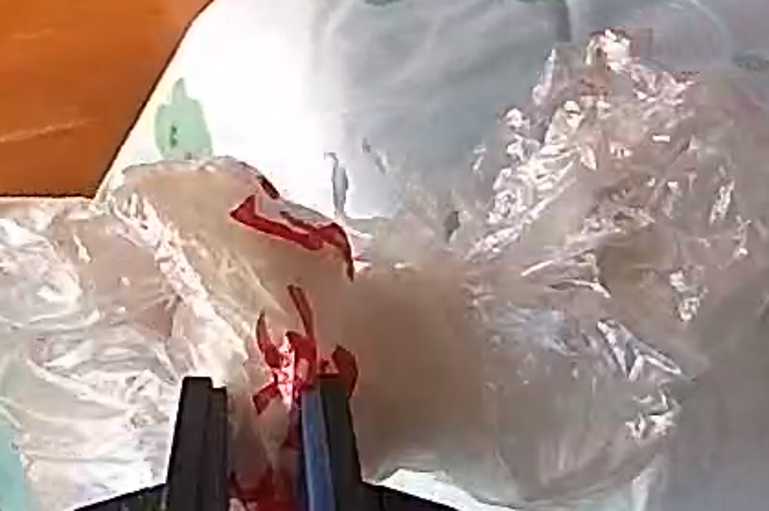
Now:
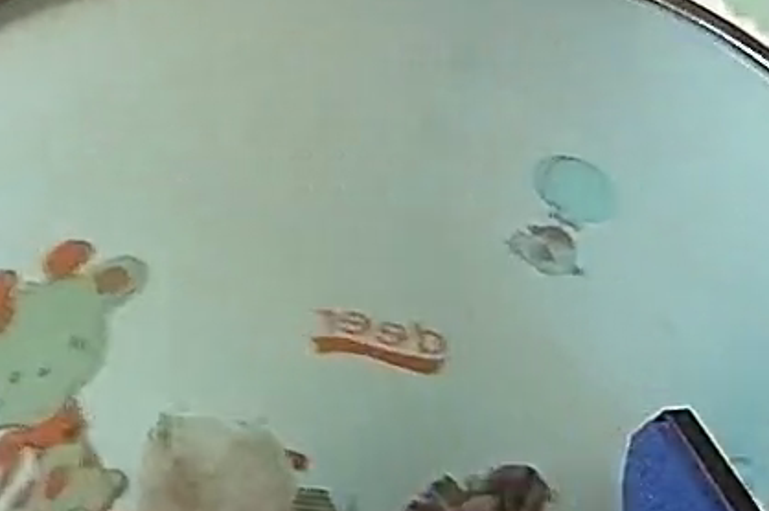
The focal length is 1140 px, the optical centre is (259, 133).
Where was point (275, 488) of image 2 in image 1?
out of view
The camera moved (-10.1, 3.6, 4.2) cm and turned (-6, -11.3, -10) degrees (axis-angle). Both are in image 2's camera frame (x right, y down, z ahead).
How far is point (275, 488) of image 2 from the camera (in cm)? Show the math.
In image 1: out of view, so can't triangulate
Depth by eye ≈ 33.2 cm
